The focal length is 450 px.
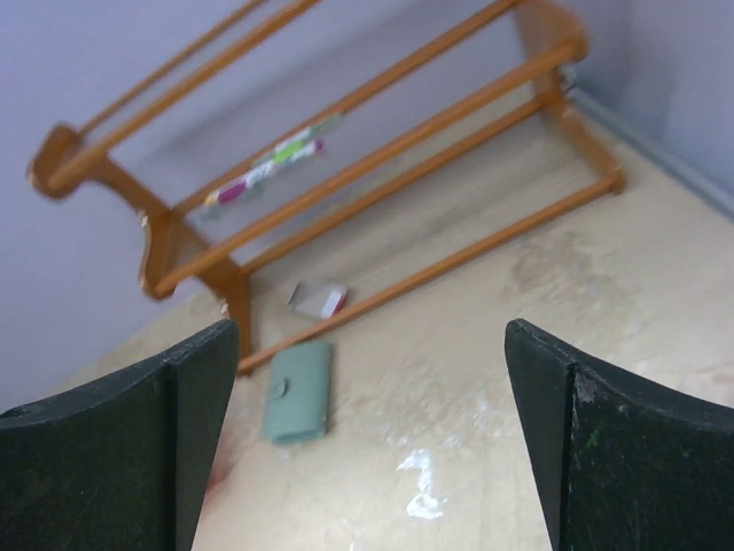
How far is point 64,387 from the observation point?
774 mm

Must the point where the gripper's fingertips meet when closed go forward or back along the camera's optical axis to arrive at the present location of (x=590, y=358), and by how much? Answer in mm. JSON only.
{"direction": "back", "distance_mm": 43}

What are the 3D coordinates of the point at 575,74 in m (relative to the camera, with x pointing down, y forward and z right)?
(-0.280, 0.601, 0.271)

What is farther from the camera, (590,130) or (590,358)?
(590,130)

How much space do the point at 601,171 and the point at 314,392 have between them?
1.243 ft

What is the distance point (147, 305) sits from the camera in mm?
731

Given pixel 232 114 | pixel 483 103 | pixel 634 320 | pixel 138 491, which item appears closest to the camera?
pixel 138 491

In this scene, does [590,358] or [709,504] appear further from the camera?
[590,358]

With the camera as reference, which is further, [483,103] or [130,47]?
[130,47]

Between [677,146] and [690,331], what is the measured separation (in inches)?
8.90

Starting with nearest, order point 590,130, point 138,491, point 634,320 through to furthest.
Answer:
point 138,491 → point 634,320 → point 590,130

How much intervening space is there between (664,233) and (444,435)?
274 millimetres

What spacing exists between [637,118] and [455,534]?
481 mm

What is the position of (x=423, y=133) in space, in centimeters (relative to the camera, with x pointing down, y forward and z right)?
(-13.8, 42.0, 4.6)

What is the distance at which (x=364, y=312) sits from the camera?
52.9 cm

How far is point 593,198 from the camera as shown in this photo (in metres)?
0.462

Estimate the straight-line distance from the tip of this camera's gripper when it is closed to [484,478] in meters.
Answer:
0.284

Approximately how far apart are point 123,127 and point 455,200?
14.33 inches

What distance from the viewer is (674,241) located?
0.402m

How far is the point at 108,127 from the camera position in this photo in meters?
0.472

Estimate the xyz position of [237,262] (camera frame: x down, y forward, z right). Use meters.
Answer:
(-0.030, 0.694, -0.211)

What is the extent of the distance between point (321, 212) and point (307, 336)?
210mm

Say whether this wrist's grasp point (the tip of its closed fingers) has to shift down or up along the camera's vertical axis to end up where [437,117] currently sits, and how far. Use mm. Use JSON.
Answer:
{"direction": "up", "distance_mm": 168}

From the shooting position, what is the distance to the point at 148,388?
91 millimetres

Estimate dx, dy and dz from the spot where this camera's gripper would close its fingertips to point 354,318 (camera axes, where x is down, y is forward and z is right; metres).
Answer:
(0.028, 0.383, -0.022)

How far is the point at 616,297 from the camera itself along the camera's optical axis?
1.314ft

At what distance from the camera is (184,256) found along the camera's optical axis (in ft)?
1.745
